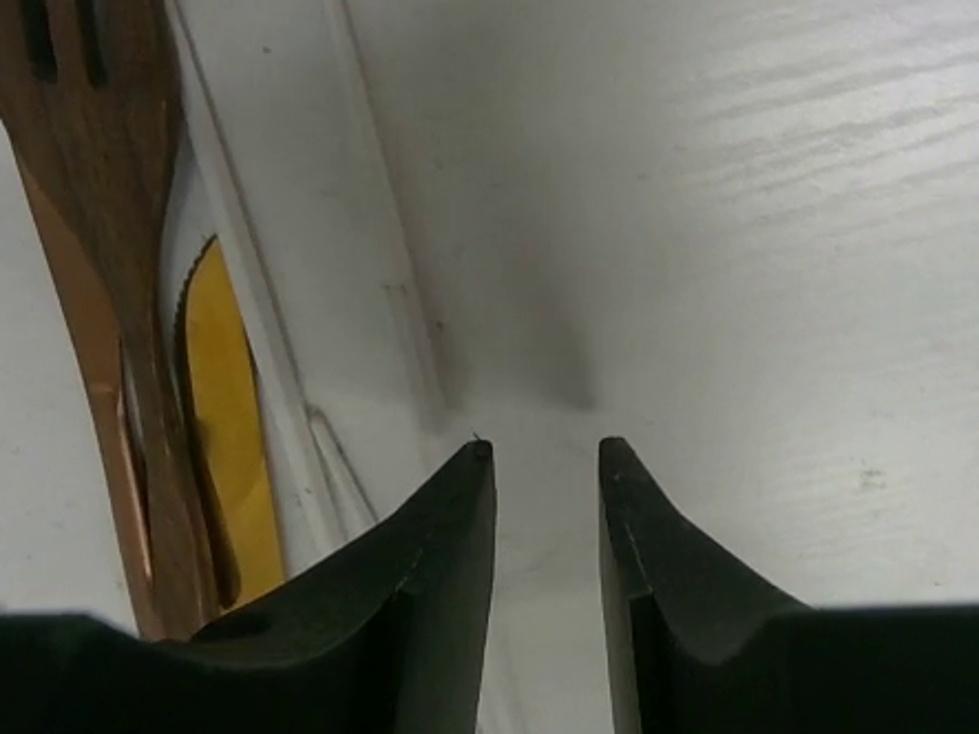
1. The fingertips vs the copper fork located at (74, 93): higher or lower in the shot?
Lower
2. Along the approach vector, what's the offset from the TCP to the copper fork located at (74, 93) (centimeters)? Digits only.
2.2
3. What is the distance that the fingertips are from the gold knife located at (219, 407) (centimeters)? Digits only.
6.1
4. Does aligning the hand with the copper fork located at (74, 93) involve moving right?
No
